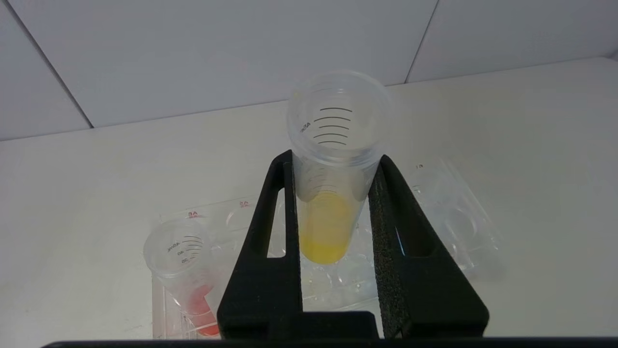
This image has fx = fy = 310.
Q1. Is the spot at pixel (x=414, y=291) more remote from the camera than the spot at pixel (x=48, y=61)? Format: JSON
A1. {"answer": false}

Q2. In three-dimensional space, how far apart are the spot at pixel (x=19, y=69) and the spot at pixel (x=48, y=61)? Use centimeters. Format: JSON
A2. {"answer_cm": 2.6}

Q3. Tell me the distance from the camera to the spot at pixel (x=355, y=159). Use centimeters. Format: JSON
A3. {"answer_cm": 9.8}

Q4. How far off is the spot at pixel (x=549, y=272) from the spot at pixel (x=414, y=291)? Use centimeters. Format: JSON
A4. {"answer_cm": 32.1}

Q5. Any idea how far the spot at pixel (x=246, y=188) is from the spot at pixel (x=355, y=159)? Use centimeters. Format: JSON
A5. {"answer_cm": 24.3}

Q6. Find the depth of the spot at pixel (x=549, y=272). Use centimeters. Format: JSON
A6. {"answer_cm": 29.9}

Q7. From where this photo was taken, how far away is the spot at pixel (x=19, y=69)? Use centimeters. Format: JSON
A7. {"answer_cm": 27.8}

